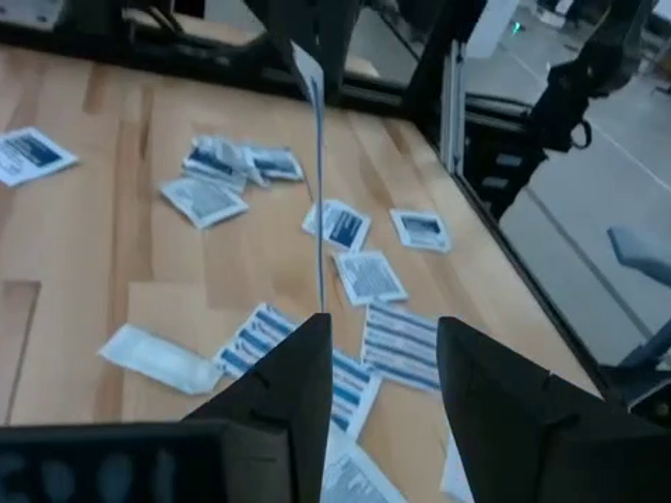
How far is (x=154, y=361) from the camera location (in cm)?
23.8

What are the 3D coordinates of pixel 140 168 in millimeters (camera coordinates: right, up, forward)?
(-147, 63, 345)

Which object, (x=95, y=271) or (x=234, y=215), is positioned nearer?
(x=95, y=271)

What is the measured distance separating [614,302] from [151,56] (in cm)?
193.2

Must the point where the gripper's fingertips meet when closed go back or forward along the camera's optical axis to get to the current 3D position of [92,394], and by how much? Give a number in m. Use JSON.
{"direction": "forward", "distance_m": 0.107}

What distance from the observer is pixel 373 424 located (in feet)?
0.826

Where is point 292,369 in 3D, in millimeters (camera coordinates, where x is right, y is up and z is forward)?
(-7, -20, 76)

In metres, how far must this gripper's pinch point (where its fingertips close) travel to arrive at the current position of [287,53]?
0.095

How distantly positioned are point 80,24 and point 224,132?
164mm

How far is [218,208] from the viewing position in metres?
0.339

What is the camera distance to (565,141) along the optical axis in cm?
67.6

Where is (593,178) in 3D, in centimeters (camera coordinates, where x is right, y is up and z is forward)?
(153.4, 43.6, 263.8)

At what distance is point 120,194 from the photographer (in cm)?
31.8

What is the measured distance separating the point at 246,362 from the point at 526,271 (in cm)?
27.9

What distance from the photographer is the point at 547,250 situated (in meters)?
1.929

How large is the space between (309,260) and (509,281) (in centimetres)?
18.3

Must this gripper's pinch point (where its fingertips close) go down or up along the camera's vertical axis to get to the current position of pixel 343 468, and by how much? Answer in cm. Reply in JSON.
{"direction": "down", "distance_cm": 8.9}

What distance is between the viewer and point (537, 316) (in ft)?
1.216

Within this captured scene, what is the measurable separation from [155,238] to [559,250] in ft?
6.547

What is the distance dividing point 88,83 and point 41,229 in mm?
194

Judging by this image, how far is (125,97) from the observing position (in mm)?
409

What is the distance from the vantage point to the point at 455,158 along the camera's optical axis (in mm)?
514

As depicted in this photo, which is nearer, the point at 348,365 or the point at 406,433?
the point at 406,433

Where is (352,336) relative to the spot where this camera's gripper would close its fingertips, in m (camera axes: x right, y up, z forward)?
(-0.002, -0.035, 0.184)

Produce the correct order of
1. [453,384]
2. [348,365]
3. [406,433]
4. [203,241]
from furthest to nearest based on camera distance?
[203,241], [348,365], [406,433], [453,384]

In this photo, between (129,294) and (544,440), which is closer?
(544,440)

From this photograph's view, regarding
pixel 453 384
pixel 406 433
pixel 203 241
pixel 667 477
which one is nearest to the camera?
pixel 667 477
